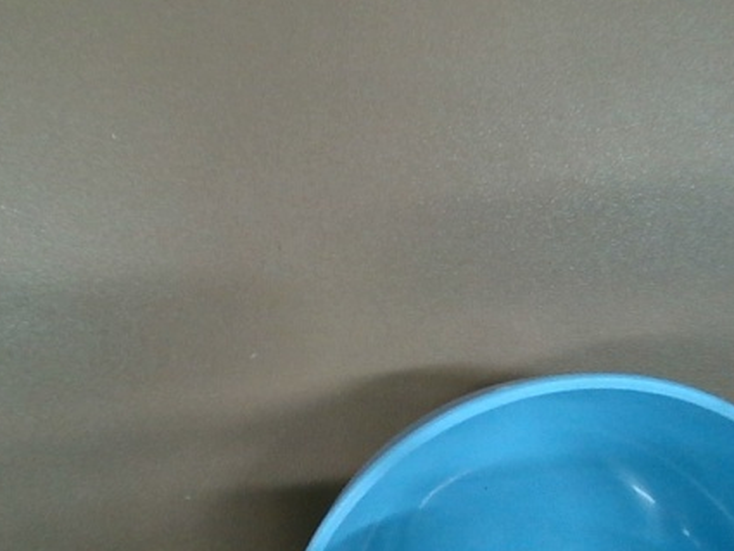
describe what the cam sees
A round blue bowl-like container, cut off at the bottom right, sits on a plain grey-brown surface with soft shadows.
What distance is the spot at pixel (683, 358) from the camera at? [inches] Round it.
8in
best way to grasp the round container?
Move the camera to bring the whole container into view, then pinch its rim with one finger inside and one outside.
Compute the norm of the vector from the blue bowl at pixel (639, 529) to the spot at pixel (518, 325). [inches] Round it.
3in
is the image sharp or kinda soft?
It's a bit soft and grainy, with dim, uneven lighting.
